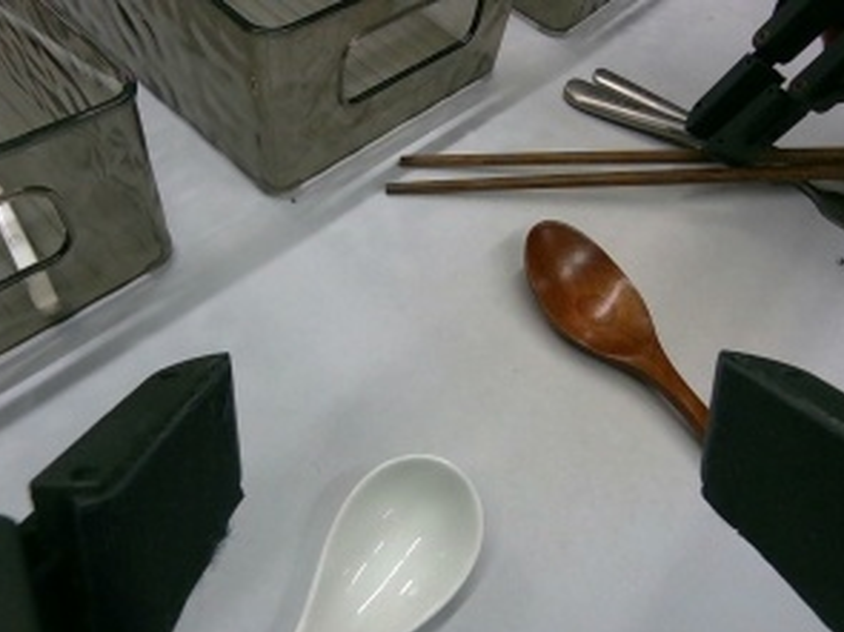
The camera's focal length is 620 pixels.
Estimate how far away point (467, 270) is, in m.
0.258
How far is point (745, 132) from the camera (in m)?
0.276
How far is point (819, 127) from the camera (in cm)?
34.5
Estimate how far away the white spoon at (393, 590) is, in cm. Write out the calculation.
True size ≈ 3.7 cm
Edge pixels: (322, 555), (435, 611)
Size in the image = √((435 - 322)² + (611 - 555)²) = 126 px
Distance = focal length · true size / size in the image = 620 · 3.7 / 126 = 18.2 cm
